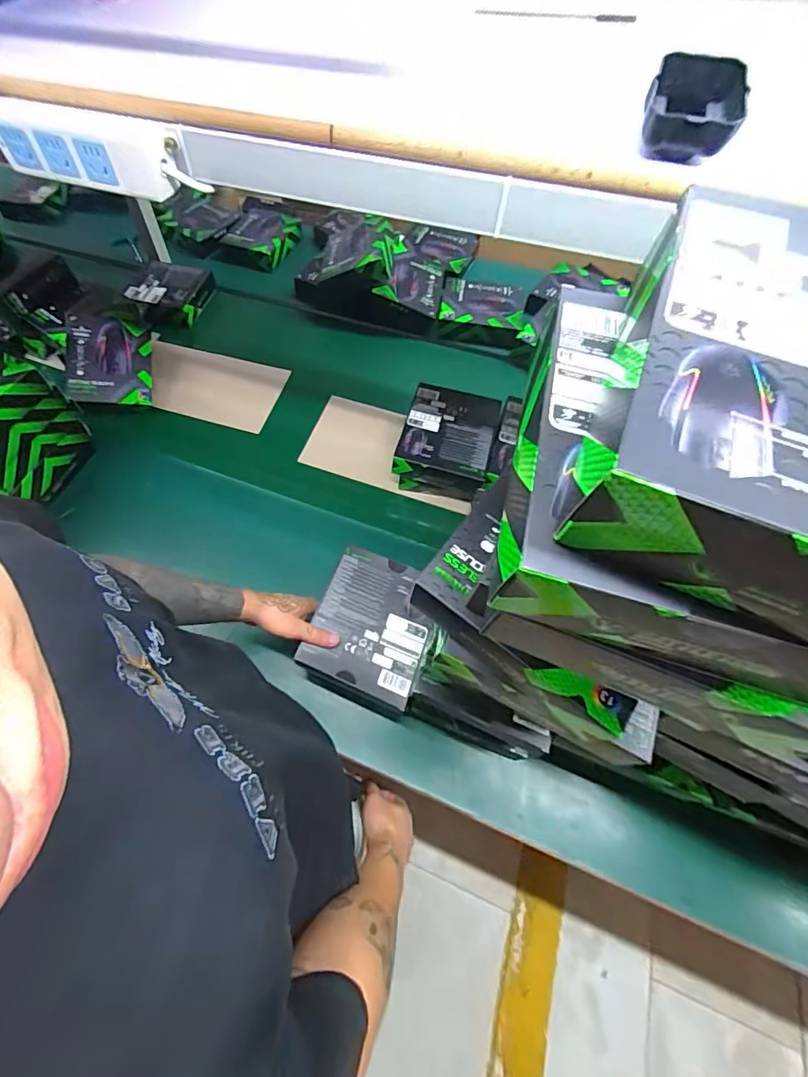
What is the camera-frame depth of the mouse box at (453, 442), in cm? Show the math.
Opposite edges: (458, 390), (433, 493)
Actual size parallel to the image plane ≈ 19.6 cm
Size in the image = √((458 - 433)² + (493 - 390)²) = 106 px
Focal length ≈ 470 px
Depth = focal length · actual size / size in the image = 470 · 19.6 / 106 = 86.9 cm
